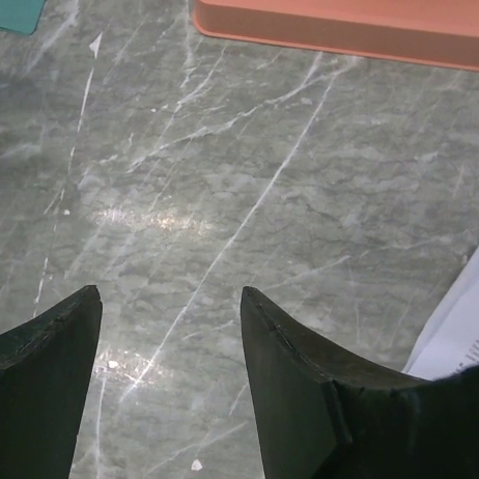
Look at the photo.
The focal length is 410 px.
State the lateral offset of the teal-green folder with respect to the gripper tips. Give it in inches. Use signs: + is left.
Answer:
6.5
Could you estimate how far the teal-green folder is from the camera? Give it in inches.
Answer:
15.9
